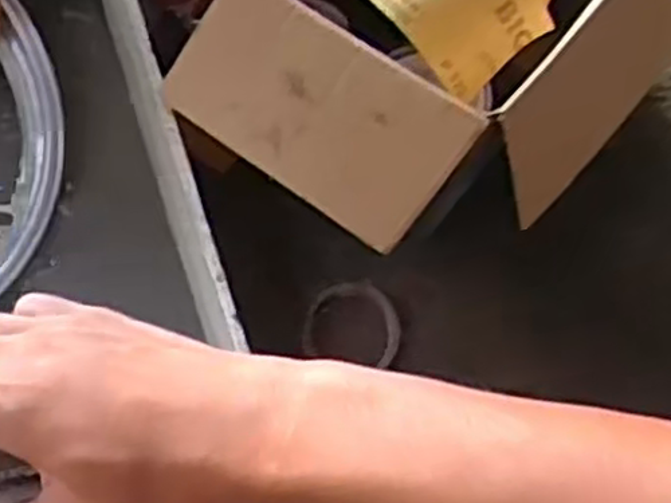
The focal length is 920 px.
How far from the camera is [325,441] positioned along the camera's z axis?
272 mm

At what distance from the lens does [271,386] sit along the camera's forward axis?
0.935 feet

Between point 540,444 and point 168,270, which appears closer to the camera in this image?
point 540,444

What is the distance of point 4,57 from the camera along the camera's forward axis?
0.802 m

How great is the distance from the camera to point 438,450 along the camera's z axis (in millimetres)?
266

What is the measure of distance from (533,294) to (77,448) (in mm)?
589

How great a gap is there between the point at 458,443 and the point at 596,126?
60.1 centimetres

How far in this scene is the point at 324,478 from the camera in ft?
0.879

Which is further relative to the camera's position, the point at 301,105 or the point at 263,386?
the point at 301,105

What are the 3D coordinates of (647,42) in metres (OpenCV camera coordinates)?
(0.242, -0.166, 0.842)

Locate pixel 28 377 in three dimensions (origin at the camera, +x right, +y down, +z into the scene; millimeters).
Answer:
(-96, 39, 272)

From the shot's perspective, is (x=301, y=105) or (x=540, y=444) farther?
(x=301, y=105)

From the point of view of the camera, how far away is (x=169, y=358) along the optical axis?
0.291m

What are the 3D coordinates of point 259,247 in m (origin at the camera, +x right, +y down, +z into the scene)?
(-0.071, -0.003, 0.832)

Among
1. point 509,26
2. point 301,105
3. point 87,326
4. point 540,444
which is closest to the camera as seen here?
point 540,444

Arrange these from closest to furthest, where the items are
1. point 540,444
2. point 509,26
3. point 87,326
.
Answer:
point 540,444 < point 87,326 < point 509,26

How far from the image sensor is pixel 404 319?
2.674ft

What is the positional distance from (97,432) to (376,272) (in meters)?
0.561

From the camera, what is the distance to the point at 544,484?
25.2 centimetres

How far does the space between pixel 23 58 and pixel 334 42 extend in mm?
285

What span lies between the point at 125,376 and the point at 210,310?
421 millimetres

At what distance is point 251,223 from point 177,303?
0.099 meters

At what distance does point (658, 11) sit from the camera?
0.843 m
